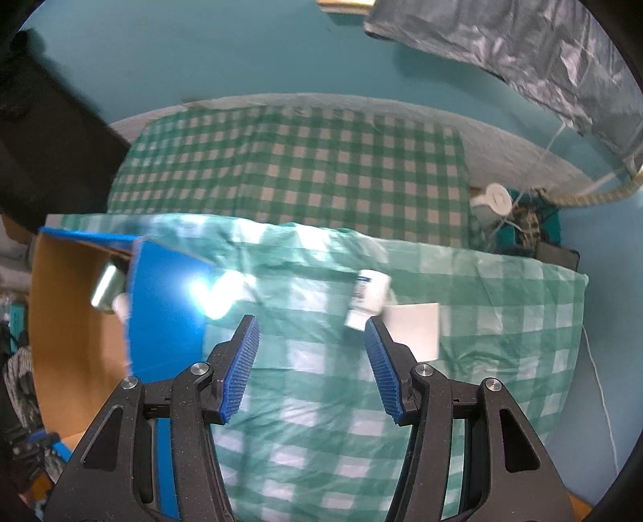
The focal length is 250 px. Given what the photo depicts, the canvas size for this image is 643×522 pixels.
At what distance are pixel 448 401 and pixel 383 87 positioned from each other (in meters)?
0.708

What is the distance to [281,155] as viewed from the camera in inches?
24.52

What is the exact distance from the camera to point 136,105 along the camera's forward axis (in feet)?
2.096

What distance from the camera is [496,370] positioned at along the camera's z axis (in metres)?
0.188

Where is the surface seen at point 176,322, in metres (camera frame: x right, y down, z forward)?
(-0.110, 0.051, 0.177)

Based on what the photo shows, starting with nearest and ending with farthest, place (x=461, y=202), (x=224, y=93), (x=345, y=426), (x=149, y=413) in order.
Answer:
(x=149, y=413) < (x=345, y=426) < (x=461, y=202) < (x=224, y=93)

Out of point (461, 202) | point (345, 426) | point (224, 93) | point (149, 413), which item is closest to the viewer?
point (149, 413)

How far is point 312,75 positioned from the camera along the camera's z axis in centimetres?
53.2

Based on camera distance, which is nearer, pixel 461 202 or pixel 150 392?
pixel 150 392

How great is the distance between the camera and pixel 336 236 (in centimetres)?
23.3

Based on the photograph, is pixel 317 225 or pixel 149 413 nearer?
pixel 149 413

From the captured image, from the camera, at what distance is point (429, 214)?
564mm

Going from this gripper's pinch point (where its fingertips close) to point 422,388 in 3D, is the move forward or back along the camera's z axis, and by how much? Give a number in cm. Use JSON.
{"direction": "back", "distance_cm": 6.0}

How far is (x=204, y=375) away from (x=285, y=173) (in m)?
0.606

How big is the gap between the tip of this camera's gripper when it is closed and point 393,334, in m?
0.090

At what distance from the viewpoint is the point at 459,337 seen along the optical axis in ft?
0.658

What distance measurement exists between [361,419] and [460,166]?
66.1 cm

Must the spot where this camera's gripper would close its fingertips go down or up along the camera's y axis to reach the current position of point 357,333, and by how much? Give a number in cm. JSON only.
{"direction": "down", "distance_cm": 3.0}

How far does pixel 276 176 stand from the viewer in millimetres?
614

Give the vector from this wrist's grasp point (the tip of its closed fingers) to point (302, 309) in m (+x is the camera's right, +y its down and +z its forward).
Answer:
(-0.009, 0.009, 0.095)

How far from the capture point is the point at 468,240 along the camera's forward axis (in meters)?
0.531

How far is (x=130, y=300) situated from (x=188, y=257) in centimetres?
7.5

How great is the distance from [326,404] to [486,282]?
199mm

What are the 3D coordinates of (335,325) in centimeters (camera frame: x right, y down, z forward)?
(2.2, 5.9, 21.8)

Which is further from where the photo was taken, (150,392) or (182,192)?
(182,192)

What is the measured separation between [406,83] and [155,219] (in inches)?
25.38

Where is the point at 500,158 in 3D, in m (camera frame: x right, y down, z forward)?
(0.674, -0.362, 0.631)
